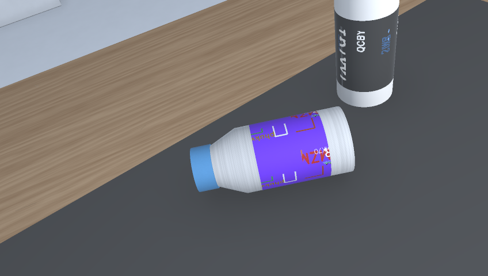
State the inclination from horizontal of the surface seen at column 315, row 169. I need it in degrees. 89°
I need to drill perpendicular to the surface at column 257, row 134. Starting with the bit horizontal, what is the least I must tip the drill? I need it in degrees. 84°
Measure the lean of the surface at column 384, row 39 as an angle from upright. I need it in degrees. 0°
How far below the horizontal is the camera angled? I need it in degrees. 43°
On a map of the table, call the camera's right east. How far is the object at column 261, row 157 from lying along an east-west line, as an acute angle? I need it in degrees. 7°
